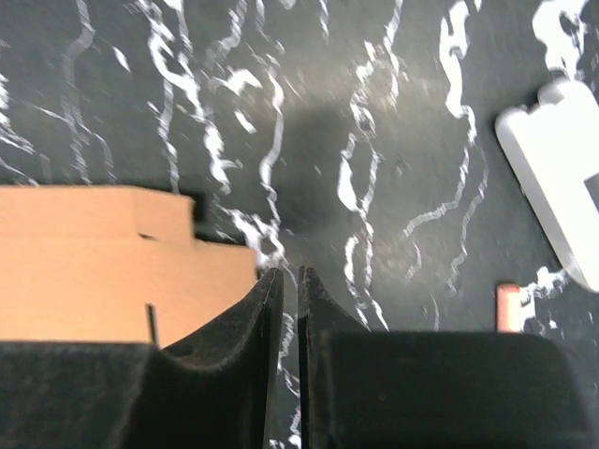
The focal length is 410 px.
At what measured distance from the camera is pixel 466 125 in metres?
0.21

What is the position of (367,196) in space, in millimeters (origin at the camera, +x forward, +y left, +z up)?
(221, -37, 15)

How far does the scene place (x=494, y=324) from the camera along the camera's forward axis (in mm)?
236

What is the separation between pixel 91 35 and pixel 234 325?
190 mm

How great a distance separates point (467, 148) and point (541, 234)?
0.217 feet

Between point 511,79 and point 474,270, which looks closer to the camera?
point 511,79

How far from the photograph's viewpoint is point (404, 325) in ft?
0.78

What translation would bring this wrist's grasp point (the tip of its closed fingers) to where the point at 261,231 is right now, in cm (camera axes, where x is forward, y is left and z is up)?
(7.9, 1.7, 1.5)

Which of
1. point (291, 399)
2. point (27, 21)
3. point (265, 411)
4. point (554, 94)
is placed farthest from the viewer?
point (291, 399)

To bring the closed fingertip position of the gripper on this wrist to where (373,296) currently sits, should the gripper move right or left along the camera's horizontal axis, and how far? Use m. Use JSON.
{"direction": "right", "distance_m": 0.047}

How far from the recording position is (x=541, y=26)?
19.8 cm

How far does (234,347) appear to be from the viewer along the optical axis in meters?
0.07

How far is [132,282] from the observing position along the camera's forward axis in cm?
23.5

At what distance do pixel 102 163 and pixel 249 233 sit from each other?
0.288ft

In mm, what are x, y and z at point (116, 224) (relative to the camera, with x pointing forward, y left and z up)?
(227, 101, 0)

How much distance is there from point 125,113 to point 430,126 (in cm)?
16.0

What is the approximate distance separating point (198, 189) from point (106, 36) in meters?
0.09

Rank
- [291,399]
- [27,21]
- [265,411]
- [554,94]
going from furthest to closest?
[291,399], [27,21], [554,94], [265,411]

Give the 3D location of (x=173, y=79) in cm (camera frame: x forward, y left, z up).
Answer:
(21.0, 6.5, 7.5)

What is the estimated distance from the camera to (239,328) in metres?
0.09

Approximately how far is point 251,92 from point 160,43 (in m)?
0.05

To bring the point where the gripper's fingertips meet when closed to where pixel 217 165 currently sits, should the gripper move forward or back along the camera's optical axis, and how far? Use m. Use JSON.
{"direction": "forward", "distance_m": 0.071}

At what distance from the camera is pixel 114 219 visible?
22.6 cm

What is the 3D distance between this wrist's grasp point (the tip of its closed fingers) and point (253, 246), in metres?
0.08

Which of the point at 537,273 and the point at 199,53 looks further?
the point at 537,273

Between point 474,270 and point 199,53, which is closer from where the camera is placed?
point 199,53

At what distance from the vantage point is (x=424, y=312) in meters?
0.24
